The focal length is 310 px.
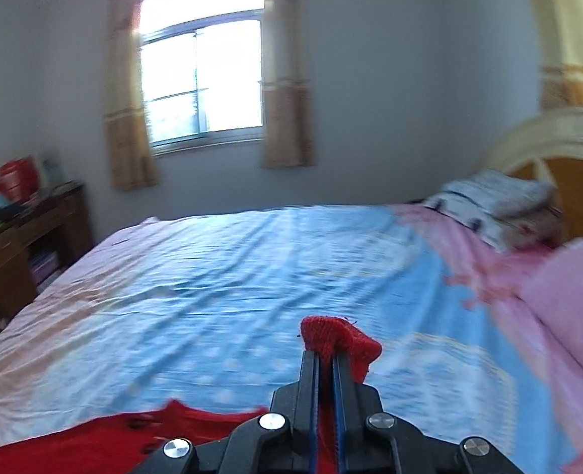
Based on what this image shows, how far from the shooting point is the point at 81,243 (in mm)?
2089

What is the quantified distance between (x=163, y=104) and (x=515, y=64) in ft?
7.349

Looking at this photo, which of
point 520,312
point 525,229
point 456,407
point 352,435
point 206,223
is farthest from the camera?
point 206,223

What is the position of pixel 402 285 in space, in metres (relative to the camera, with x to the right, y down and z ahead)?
(0.266, 0.113, 0.709)

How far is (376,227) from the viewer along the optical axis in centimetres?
110.8

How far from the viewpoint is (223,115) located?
2092 mm

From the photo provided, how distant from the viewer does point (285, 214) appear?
1.345m

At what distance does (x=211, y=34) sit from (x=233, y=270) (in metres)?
1.962

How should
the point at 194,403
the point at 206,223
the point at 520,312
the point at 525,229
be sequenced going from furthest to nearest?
the point at 206,223
the point at 525,229
the point at 520,312
the point at 194,403

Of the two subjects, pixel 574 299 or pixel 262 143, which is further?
pixel 262 143

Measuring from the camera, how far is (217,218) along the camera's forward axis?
136.8 centimetres

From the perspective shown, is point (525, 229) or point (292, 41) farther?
point (292, 41)

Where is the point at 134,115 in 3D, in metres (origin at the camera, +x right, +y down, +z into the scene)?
(-1.125, -0.895, 1.895)

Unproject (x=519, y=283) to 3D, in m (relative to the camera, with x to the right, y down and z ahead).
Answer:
(0.601, 0.103, 0.652)

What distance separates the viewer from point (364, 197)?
6.938 ft

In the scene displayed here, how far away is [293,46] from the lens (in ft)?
5.773

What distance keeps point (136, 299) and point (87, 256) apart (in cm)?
58.2

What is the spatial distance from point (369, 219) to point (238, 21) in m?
1.811

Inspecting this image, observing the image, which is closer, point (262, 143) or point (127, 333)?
point (127, 333)

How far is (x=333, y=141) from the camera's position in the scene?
79.38 inches

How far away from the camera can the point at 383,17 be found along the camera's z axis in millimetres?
1733

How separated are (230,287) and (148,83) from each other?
2028 millimetres

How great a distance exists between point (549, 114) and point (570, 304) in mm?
852
